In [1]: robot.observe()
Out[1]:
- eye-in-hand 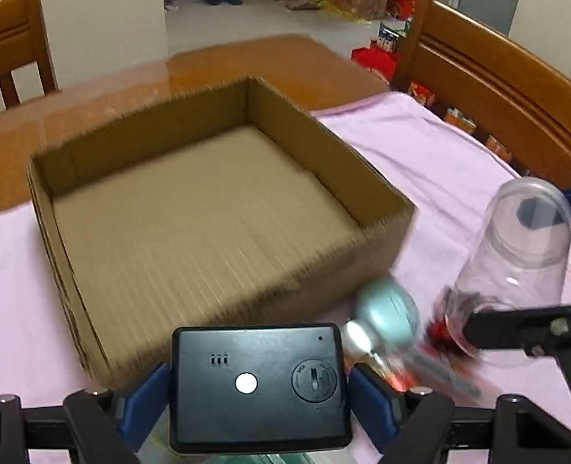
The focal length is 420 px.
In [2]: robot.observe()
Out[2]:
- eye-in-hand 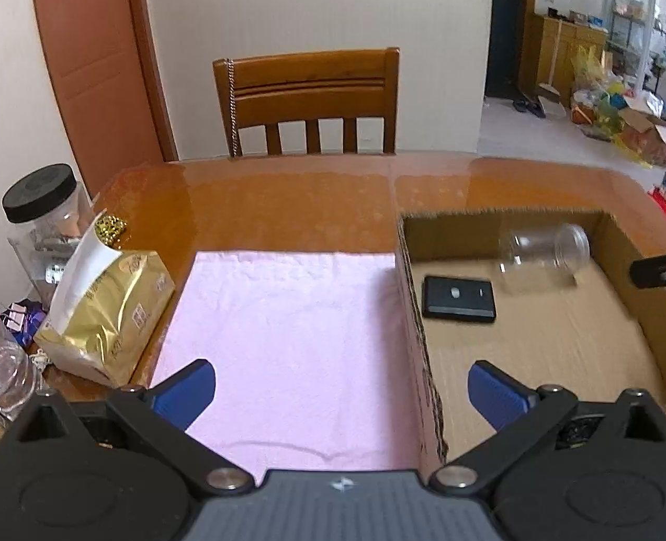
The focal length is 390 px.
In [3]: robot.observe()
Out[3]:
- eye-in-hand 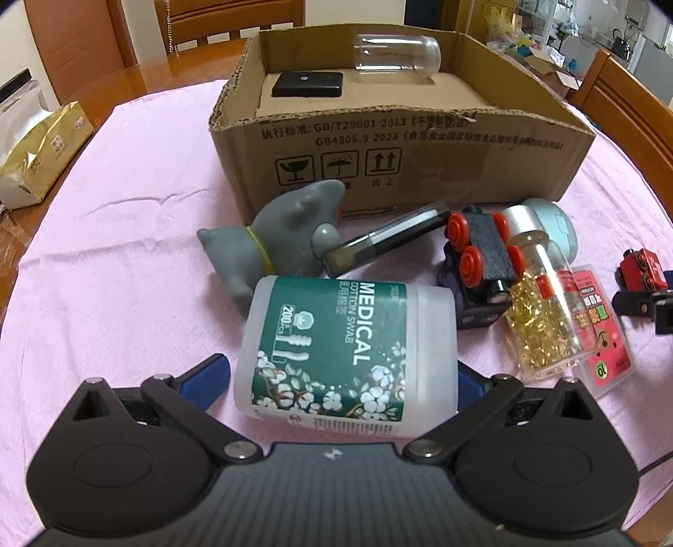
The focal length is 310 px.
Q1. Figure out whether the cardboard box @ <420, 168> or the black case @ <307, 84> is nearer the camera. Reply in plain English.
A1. The cardboard box is in front.

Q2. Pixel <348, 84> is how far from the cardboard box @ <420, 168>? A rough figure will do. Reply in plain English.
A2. 184 millimeters

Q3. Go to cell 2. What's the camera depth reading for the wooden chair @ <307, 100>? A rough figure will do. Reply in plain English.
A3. Around 756 millimeters.

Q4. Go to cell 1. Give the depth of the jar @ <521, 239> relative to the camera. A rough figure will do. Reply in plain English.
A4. Estimated at 167 millimeters.

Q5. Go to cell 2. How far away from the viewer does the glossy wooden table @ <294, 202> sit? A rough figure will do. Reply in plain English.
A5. Roughly 510 millimeters.

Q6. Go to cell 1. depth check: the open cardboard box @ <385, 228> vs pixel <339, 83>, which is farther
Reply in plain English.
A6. The more distant is pixel <339, 83>.

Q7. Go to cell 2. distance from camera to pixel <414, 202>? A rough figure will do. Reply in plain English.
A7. That's 502 millimeters.

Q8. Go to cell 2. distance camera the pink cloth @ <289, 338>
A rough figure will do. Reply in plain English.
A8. The camera is 347 millimeters from the pink cloth @ <289, 338>.

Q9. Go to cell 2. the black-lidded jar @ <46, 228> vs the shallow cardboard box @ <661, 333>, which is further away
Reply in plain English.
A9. That would be the black-lidded jar.

